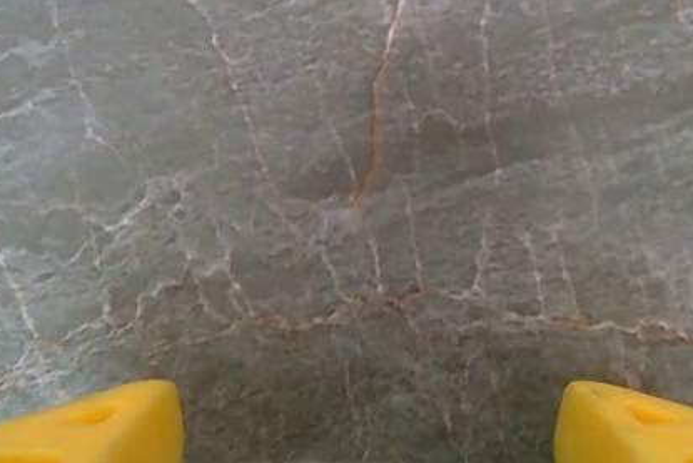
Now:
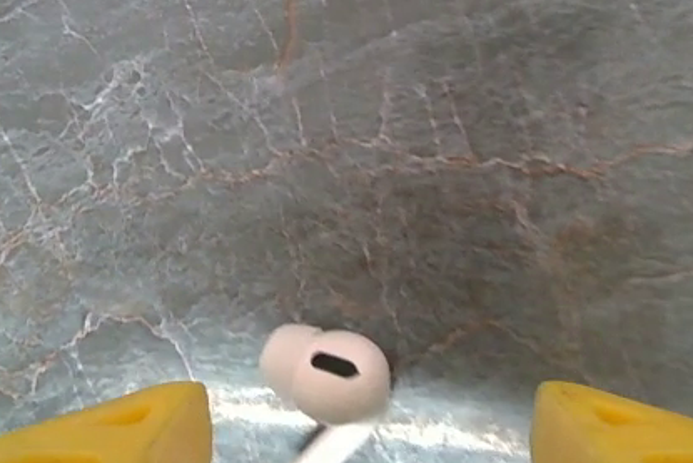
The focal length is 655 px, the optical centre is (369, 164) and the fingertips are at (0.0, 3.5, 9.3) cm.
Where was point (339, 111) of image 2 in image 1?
[426, 255]
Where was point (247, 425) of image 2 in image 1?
out of view
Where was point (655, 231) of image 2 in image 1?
out of view
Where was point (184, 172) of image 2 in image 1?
[227, 315]
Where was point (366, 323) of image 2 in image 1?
out of view
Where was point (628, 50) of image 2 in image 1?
out of view
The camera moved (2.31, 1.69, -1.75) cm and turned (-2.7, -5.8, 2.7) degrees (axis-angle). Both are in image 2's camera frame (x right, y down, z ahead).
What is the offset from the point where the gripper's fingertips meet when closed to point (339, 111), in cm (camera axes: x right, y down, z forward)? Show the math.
In image 1: (426, 255)
Lens distortion: small
Corrected for the turn = (426, 255) rotated by (2.7, 5.8, -2.7) degrees = (497, 220)
Parallax in x = 497 - 339 = 158 px
Pixels from centre = 497 - 369 = 128 px
Depth = (focal length * move right - pixels from centre * move ahead) / parallax = (655 * 2.31 - 128 * (-1.75)) / 158 = (1513.05 - (-224)) / 158 = 1737.05 / 158 = 11.0 cm
Right of the camera = (x - centre x) * depth / focal length = (339 - 369) * 11.0 / 655 = -0.5 cm
Down from the camera = (y - centre y) * depth / focal length = (111 - 164) * 11.0 / 655 = -0.9 cm
From the fingertips = (right, down, depth) - fingertips = (-0.5, -0.9, 11.0) - (0.0, 3.5, 9.3) = (-0.5, -4.4, 1.7) cm
Between the fingers? no
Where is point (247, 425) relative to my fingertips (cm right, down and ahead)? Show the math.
In image 1: out of view, so can't triangulate
Depth: about 12.1 cm
Right of the camera = (x - centre x) * depth / focal length = (247 - 369) * 12.1 / 655 = -2.3 cm
Down from the camera = (y - centre y) * depth / focal length = (425 - 164) * 12.1 / 655 = 4.8 cm
From the fingertips = (right, down, depth) - fingertips = (-2.3, 4.8, 12.1) - (0.0, 3.5, 9.3) = (-2.3, 1.3, 2.8) cm
Between the fingers? no
